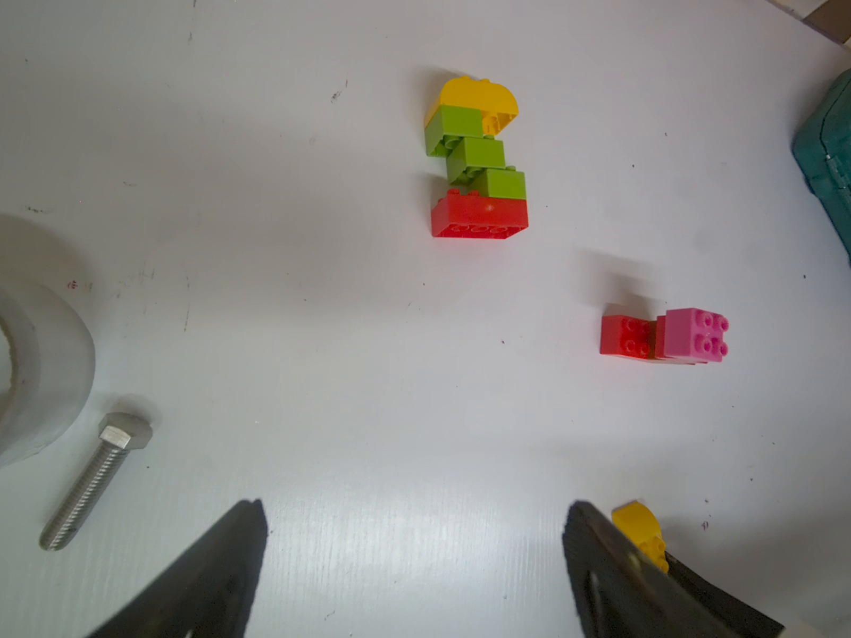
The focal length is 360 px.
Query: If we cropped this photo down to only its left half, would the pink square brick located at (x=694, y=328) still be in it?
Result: No.
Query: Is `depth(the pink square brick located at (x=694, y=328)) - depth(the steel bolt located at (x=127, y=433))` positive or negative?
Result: Positive.
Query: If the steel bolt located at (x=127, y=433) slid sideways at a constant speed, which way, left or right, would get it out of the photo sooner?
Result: Left.
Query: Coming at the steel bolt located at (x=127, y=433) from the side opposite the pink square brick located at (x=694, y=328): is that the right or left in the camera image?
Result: Left.
